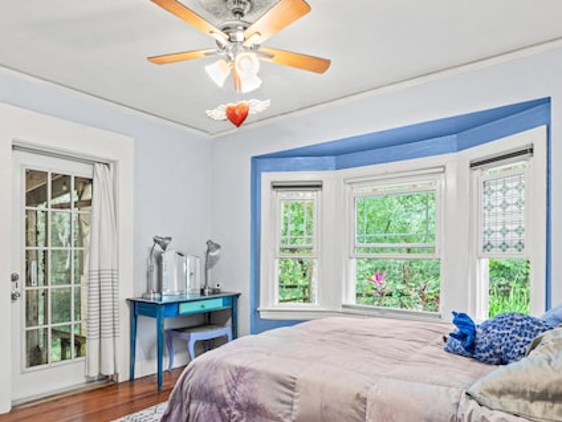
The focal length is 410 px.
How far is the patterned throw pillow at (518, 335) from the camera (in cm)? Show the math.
Edges: (476, 327), (553, 327)
Physical size ≈ 31.8 cm
Size in the image = 553 − 476 = 77 px
Distance from the camera = focal length × physical size ÷ size in the image = 410 × 31.8 ÷ 77 = 169.3 cm
